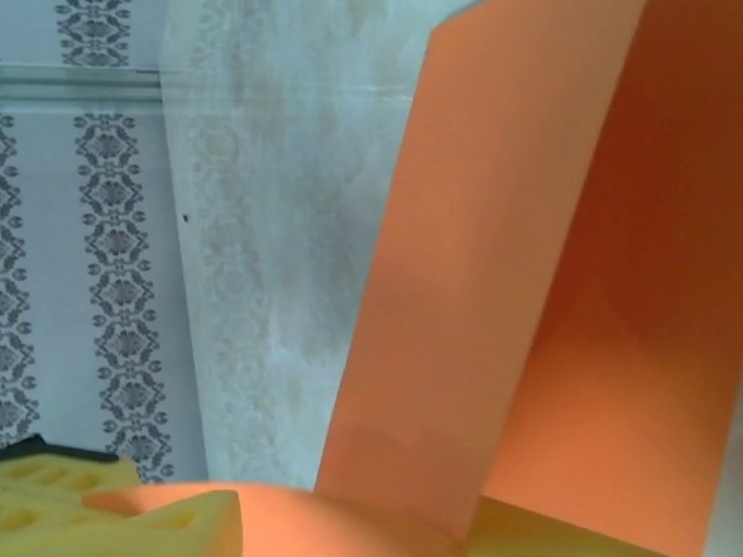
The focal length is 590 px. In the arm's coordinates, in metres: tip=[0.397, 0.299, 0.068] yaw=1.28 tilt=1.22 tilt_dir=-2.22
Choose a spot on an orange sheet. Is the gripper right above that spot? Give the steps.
Orange sheet: pixel (616, 430)
Where the gripper would land: (610, 463)
Error right in the picture ~ 0.001 m
Error up in the picture ~ 0.007 m
Picture right, in the arm's axes = (cos(yaw), sin(yaw)) = (cos(1.28), sin(1.28)) = (0.287, 0.958)
Picture up, in the arm's axes = (-sin(yaw), cos(yaw)) = (-0.958, 0.287)
Move = error right * picture right + error up * picture up = 0.001 * (0.287, 0.958) + 0.007 * (-0.958, 0.287) = (-0.006, 0.003) m
Target = tip + move = (0.397, 0.299) + (-0.006, 0.003) = (0.391, 0.302) m
Length of the move = sqrt((-0.006)**2 + 0.003**2) = 0.007 m
Lined up (within 0.02 m)? 0.007 < 0.02, so yes
